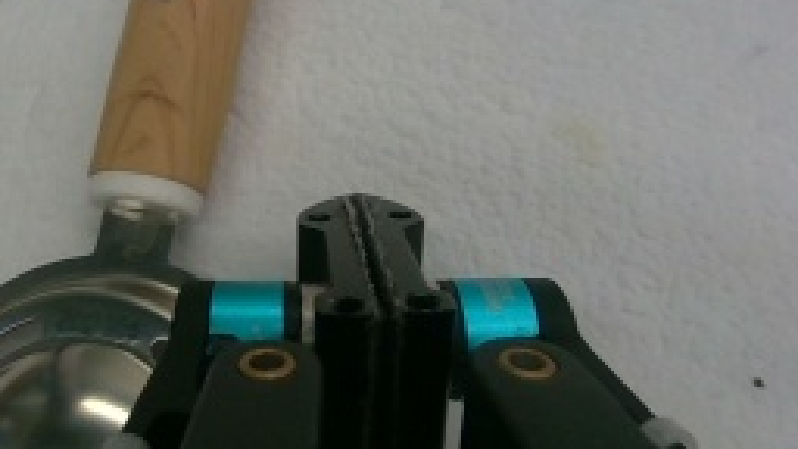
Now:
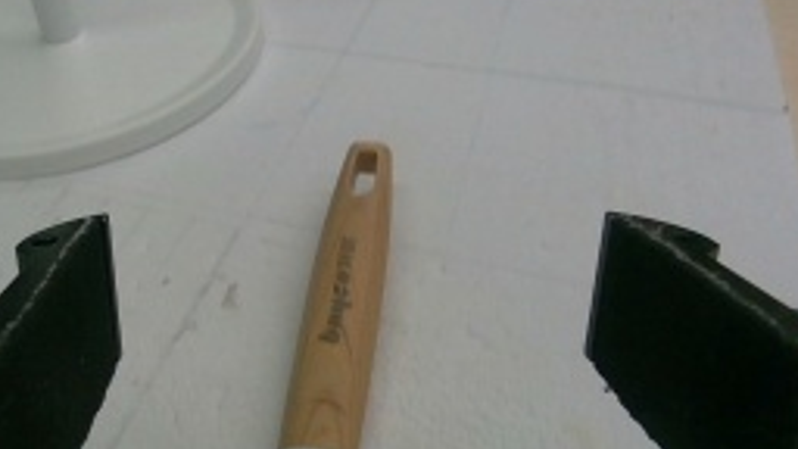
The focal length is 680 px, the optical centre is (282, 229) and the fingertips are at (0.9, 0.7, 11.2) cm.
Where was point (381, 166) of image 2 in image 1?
out of view
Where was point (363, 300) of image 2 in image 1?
out of view
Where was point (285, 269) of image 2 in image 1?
out of view
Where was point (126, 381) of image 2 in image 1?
out of view
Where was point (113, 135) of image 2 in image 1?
out of view
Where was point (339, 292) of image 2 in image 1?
out of view
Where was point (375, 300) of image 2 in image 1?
out of view
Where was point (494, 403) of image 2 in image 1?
[445, 94]
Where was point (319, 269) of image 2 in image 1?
out of view
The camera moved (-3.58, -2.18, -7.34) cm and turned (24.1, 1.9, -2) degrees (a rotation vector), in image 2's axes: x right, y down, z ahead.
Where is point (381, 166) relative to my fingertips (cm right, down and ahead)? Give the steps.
In image 1: out of view, so can't triangulate
Depth by eye ≈ 24.3 cm
Right of the camera = (x - centre x) × depth / focal length = (381 - 282) × 24.3 / 680 = 3.5 cm
Down from the camera = (y - centre y) × depth / focal length = (166 - 229) × 24.3 / 680 = -2.3 cm
From the fingertips = (right, down, depth) - fingertips = (3.5, -2.3, 24.3) - (0.9, 0.7, 11.2) = (2.6, -3.0, 13.1) cm
Would the fingertips close on that exact spot? no
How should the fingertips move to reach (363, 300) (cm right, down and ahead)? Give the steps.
In image 1: out of view, so can't triangulate
Depth by eye ≈ 20.3 cm
Right of the camera = (x - centre x) × depth / focal length = (363 - 282) × 20.3 / 680 = 2.4 cm
Down from the camera = (y - centre y) × depth / focal length = (300 - 229) × 20.3 / 680 = 2.1 cm
From the fingertips = (right, down, depth) - fingertips = (2.4, 2.1, 20.3) - (0.9, 0.7, 11.2) = (1.5, 1.4, 9.1) cm
Would the fingertips close on that exact spot? no
